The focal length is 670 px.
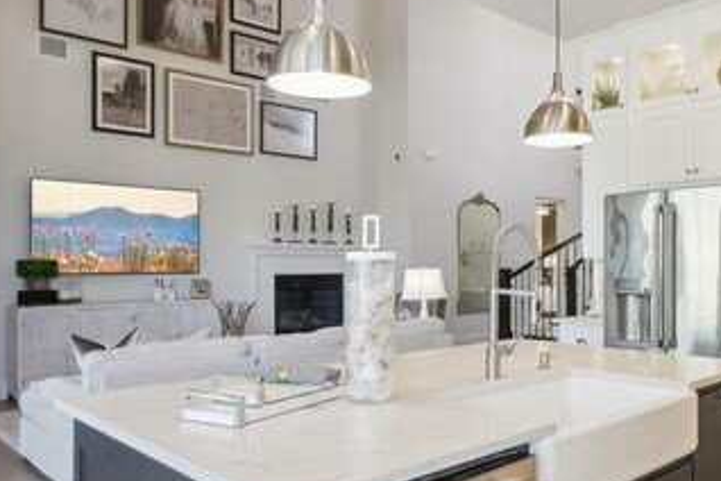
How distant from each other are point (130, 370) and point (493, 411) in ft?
7.46

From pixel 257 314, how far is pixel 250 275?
1.50ft

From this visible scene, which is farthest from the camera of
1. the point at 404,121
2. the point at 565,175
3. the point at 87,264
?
the point at 565,175

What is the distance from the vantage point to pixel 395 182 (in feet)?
29.5

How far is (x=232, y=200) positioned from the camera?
27.0ft

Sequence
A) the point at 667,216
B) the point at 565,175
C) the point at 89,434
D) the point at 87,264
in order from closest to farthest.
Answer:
the point at 89,434, the point at 667,216, the point at 87,264, the point at 565,175

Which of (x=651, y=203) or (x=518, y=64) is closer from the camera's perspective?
(x=651, y=203)

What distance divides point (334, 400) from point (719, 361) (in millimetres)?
1690

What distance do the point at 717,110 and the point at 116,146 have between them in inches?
232

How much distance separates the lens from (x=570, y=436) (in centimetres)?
165

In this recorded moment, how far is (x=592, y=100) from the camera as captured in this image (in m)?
4.79

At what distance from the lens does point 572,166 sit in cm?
1068

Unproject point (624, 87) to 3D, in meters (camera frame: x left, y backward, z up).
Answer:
(-1.89, -4.59, 1.09)

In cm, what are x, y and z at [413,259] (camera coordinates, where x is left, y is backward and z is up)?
(-74, -877, -26)

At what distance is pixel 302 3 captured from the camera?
882 cm

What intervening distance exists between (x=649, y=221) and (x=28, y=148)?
5.84 metres

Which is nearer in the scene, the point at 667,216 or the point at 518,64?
the point at 667,216

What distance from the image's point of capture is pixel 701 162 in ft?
13.3

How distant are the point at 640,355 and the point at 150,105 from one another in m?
6.23

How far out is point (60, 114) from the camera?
725 centimetres

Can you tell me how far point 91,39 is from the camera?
24.3ft

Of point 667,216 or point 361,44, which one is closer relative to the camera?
point 667,216

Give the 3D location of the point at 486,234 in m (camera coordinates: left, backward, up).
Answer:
(-1.86, -9.58, 0.08)
